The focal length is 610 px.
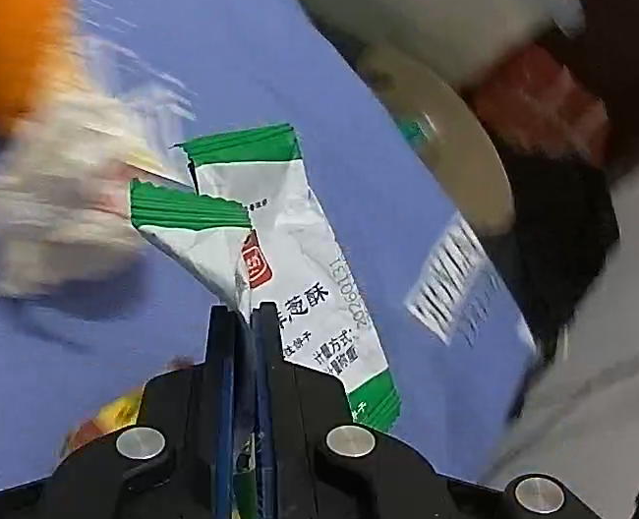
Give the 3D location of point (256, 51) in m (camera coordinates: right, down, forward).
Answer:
(-0.043, -0.147, 0.408)

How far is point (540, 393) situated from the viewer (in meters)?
1.063

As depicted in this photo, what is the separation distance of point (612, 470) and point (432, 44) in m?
0.656

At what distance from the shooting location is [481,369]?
404 millimetres

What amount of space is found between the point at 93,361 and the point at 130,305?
0.108ft

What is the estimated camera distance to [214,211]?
126 mm

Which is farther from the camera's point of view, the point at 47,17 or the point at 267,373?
the point at 47,17

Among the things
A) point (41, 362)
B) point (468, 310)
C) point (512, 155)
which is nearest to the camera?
point (41, 362)

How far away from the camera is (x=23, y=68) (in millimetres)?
206

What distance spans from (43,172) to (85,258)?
3.5 centimetres

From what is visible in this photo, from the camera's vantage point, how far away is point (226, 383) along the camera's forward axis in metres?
0.098

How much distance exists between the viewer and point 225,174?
13.3cm

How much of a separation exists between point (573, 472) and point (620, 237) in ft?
1.880

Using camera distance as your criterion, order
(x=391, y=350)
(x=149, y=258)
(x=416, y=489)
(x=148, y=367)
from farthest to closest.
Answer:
(x=391, y=350)
(x=149, y=258)
(x=148, y=367)
(x=416, y=489)

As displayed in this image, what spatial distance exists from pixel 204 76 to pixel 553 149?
45.56 inches

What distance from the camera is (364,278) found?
14.19 inches

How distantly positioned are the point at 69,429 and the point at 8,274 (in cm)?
6.2

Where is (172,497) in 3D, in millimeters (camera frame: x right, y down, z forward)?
(-19, 32, 75)

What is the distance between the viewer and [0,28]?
0.664ft

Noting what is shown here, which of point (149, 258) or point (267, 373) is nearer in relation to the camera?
point (267, 373)

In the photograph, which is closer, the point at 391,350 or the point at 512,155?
the point at 391,350

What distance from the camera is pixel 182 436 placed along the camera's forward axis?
8.5cm

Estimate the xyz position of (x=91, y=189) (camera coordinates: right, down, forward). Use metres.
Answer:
(-0.081, -0.024, 0.204)
